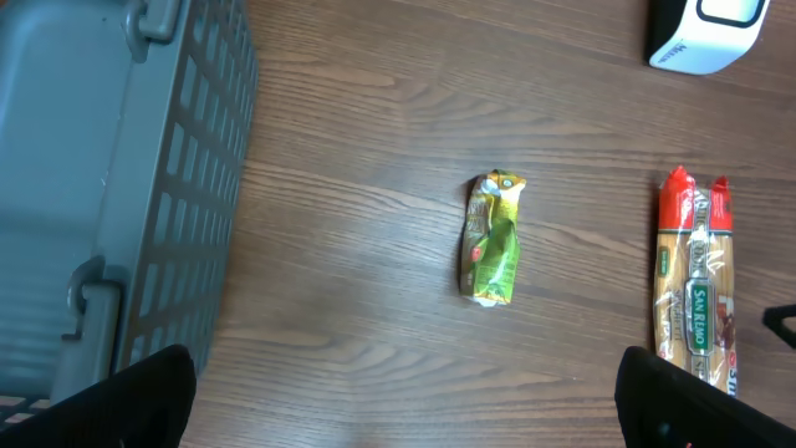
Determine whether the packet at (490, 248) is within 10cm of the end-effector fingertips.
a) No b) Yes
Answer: a
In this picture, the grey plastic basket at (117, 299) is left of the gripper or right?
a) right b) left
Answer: b
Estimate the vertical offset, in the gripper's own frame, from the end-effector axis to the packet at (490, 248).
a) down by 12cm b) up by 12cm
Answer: a
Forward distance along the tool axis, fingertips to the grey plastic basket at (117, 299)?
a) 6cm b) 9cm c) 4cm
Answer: a
